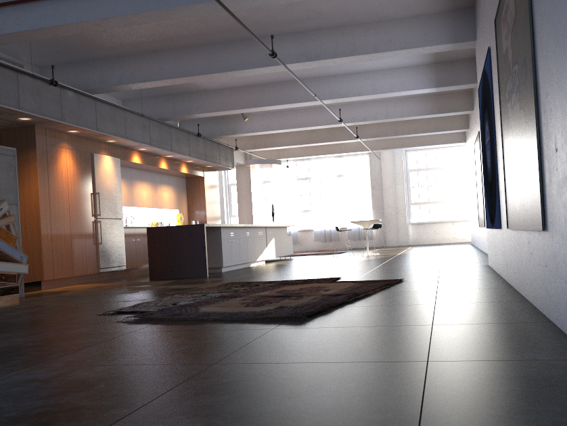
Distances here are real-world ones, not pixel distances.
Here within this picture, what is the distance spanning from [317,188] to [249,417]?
878 inches

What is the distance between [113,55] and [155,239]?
10.9 feet

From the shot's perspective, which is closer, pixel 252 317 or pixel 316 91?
pixel 252 317

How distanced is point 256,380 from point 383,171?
2137 centimetres

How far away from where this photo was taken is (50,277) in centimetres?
1014

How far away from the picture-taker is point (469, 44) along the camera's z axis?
30.6 ft

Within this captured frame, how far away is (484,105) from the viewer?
26.9 ft

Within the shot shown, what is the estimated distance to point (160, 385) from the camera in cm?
275

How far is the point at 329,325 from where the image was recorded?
13.7 feet

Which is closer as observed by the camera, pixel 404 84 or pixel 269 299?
pixel 269 299

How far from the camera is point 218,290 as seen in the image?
7567mm

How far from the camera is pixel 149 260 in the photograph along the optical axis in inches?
439

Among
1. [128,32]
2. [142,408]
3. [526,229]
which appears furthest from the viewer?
[128,32]

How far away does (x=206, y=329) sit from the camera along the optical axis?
4.39m

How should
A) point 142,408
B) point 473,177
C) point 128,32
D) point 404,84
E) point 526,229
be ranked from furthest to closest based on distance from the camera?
point 473,177
point 404,84
point 128,32
point 526,229
point 142,408

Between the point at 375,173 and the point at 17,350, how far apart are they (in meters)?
20.6

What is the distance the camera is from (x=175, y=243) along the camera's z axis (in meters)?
11.0

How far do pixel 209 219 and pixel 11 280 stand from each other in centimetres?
959

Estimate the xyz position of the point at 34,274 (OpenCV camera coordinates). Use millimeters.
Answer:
(-4082, 1016, 10011)

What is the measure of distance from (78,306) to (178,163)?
8.84m

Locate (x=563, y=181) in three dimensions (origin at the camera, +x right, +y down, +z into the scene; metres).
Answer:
(1.49, -0.17, 3.14)

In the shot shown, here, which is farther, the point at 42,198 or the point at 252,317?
the point at 42,198

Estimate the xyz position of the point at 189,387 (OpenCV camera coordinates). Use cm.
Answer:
(-42, 78, 267)
